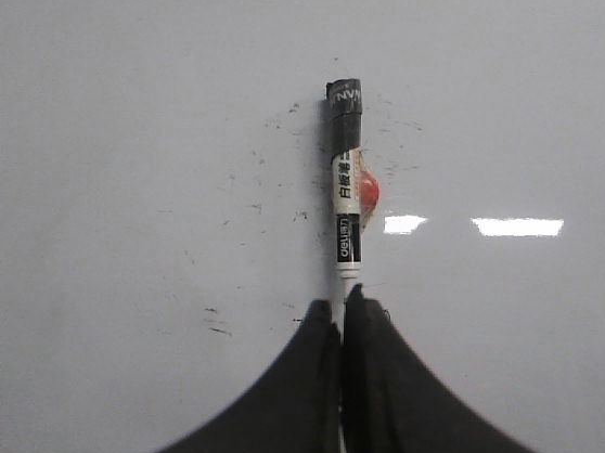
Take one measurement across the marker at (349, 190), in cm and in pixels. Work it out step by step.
Physical span ≈ 12.0 cm
Endpoints: (343, 79), (354, 283)
Span in the image = sqrt((354 - 343)^2 + (283 - 79)^2) = 204 px
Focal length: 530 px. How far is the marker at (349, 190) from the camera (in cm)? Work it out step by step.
Distance = focal length * physical span / span in the image = 530 * 12.0 / 204 = 31.2 cm
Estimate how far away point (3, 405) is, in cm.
32.5
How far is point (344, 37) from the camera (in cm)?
34.2
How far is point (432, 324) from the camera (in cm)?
32.5
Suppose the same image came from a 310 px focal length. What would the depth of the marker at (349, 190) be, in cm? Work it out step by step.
Distance = focal length * physical span / span in the image = 310 * 12.0 / 204 = 18.2 cm
